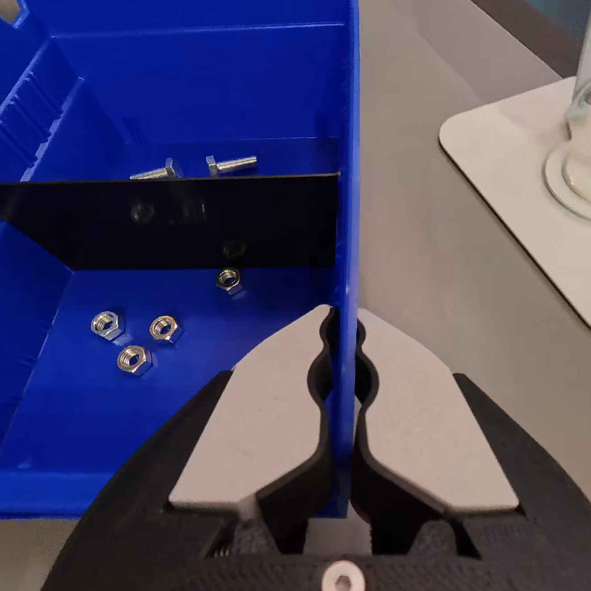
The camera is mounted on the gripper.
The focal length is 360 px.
Let me know the depth of pixel x=224, y=17. I need it in cm.
Answer:
Around 26.2 cm
Checking: how far is pixel x=328, y=547 from my camera right now in cm?
Answer:
Around 16.1 cm
distance camera pixel x=488, y=224
I need it in cm.
Answer:
Around 24.7 cm
Which is the more distant of pixel x=314, y=45 and pixel x=151, y=329?
Answer:
Pixel x=314, y=45
